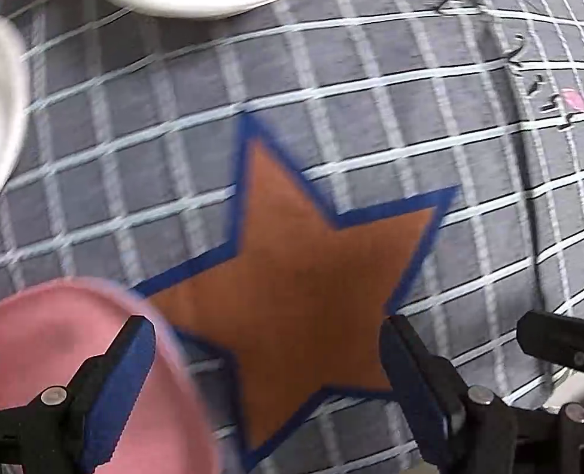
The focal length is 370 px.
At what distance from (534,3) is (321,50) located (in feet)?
0.617

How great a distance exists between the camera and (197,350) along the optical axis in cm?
18.0

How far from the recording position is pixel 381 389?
0.623ft

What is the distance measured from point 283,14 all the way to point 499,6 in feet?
0.515

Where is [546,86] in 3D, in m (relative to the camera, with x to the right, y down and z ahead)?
(0.180, -0.102, 0.195)

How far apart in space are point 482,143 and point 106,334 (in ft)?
0.775

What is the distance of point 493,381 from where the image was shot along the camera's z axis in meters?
0.196

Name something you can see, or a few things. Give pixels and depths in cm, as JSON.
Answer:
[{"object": "pink rounded-square plastic plate", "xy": [48, 338], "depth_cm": 16.6}, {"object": "cloth", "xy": [306, 291], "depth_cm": 18.5}]

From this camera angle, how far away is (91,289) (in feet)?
0.546

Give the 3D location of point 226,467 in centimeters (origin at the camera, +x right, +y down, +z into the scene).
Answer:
(-3.7, 13.6, 18.3)

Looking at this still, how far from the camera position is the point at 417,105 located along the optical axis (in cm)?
18.7

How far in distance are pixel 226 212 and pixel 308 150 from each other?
0.171 feet

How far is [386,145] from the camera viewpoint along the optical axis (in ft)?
0.610

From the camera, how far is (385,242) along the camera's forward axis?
188mm

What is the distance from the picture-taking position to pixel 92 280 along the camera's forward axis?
0.172 metres
